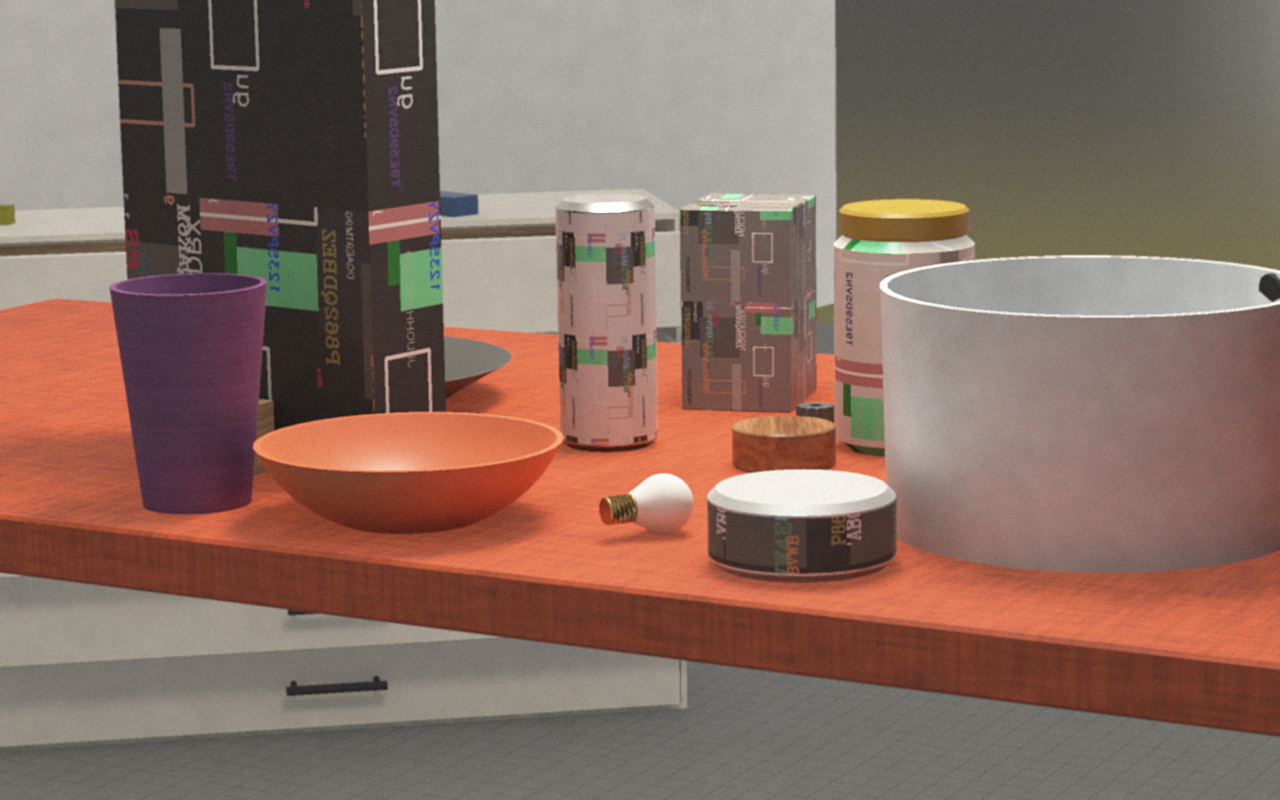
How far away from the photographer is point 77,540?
150.8 centimetres

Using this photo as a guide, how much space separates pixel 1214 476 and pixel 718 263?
45.3 cm

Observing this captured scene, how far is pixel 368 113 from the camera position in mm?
1558

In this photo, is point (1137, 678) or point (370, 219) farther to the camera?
point (370, 219)

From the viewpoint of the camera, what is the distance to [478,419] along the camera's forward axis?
1563mm

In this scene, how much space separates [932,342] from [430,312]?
0.322 m

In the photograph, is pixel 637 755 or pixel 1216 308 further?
pixel 637 755

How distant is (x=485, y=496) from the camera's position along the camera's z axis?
1.454m

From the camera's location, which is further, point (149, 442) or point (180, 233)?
point (180, 233)

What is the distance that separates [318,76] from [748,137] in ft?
16.032

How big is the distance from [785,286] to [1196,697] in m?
0.565

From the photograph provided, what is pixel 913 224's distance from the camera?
1611 mm

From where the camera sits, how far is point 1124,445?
136.3cm

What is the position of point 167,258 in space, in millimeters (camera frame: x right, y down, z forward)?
(-253, -76, 1660)

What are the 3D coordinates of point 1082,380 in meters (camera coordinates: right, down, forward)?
(0.194, -0.009, 1.359)

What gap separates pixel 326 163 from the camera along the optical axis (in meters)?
1.578

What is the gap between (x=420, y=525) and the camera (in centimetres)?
146.0
